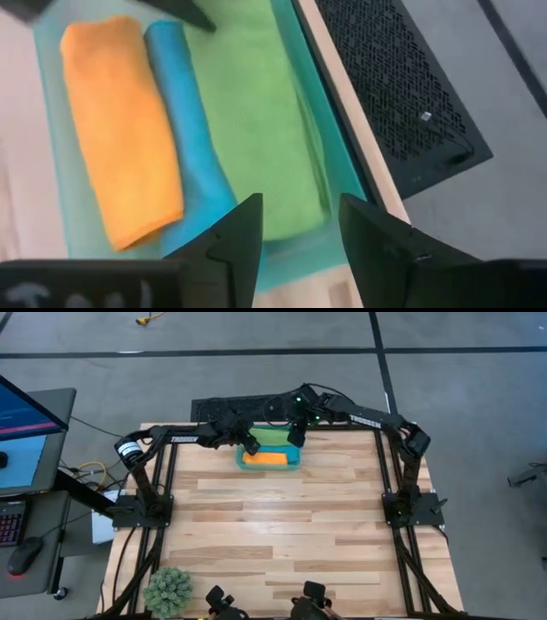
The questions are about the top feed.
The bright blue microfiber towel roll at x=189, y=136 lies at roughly 23 cm from the camera.
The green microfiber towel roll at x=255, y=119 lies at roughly 22 cm from the camera.
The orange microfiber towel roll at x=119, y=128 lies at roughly 21 cm from the camera.
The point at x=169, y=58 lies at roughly 23 cm from the camera.
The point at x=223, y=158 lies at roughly 22 cm from the camera.
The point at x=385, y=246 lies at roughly 7 cm from the camera.
